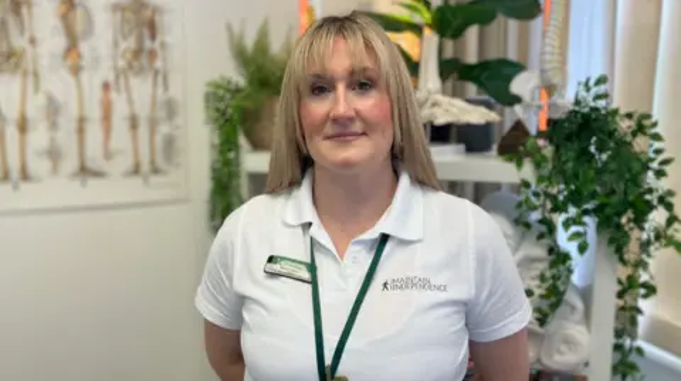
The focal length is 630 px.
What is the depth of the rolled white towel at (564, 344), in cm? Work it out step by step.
Endpoints: (565, 321), (565, 372)
Actual span ~ 12.4 cm
Span in pixels = 372 - 321 = 51 px
Distance = focal length * actual span / span in pixels = 630 * 12.4 / 51 = 153.2 cm
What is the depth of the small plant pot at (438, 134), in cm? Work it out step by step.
Endpoints: (427, 133), (451, 133)
Actual span ~ 7.0 cm
Span in pixels = 451 - 427 = 24 px
Distance = focal length * actual span / span in pixels = 630 * 7.0 / 24 = 183.8 cm
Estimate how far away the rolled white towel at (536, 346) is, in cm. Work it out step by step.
Endpoints: (532, 323), (533, 363)
Actual span ~ 10.3 cm
Span in pixels = sqrt((533 - 532)**2 + (363 - 323)**2) = 40 px
Distance = focal length * actual span / span in pixels = 630 * 10.3 / 40 = 162.2 cm
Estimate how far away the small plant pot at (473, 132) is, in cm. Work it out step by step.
Endpoints: (475, 95), (475, 152)
Actual span ~ 16.4 cm
Span in pixels = 152 - 95 = 57 px
Distance = focal length * actual span / span in pixels = 630 * 16.4 / 57 = 181.3 cm
